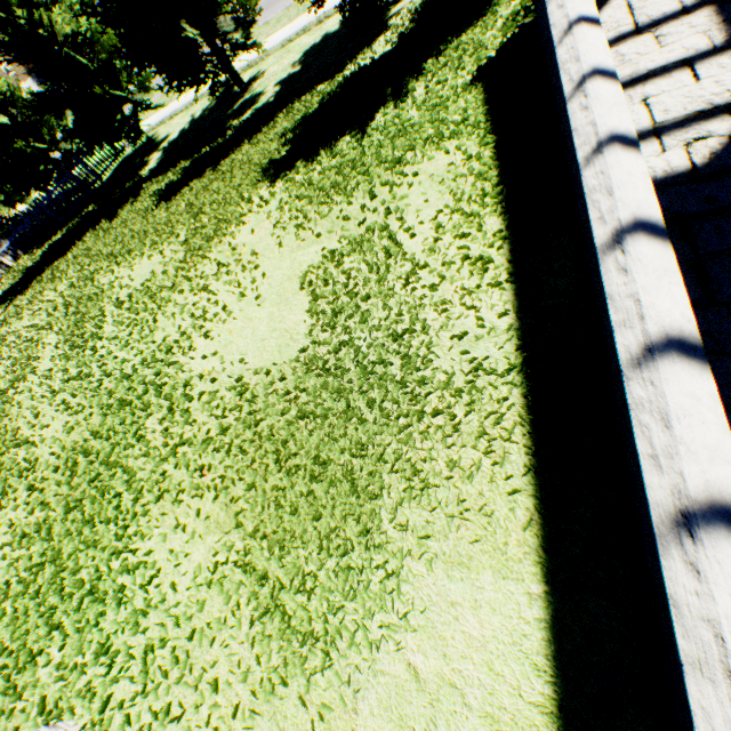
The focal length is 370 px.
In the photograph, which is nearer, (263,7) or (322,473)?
(322,473)

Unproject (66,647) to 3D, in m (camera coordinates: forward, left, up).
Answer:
(4.11, 3.36, -3.17)

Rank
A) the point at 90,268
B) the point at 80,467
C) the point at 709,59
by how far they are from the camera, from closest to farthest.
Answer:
1. the point at 709,59
2. the point at 80,467
3. the point at 90,268

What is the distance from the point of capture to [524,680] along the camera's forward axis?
2.25m

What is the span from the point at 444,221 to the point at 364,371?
84.8 inches

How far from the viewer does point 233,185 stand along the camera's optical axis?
27.0ft

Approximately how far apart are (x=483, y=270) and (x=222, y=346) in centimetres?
374

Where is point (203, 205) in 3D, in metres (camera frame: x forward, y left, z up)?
(8.44, 3.73, 3.70)

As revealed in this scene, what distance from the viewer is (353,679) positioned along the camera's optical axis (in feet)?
8.79

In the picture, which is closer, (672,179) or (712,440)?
(712,440)

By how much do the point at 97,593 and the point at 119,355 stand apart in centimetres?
402

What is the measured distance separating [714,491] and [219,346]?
533cm

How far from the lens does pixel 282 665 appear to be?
295 centimetres

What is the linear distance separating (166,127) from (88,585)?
61.4ft

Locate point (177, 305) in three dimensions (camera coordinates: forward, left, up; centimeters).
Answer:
(648, 333, 106)

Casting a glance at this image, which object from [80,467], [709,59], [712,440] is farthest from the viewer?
[80,467]

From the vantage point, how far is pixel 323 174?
652 centimetres

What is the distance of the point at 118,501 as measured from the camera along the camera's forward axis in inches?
184

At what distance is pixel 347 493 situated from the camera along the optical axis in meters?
3.28

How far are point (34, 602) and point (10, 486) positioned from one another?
8.37 feet

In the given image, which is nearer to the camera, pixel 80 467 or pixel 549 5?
pixel 549 5

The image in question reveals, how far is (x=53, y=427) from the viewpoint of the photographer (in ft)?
21.5

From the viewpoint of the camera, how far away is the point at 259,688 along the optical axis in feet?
9.70
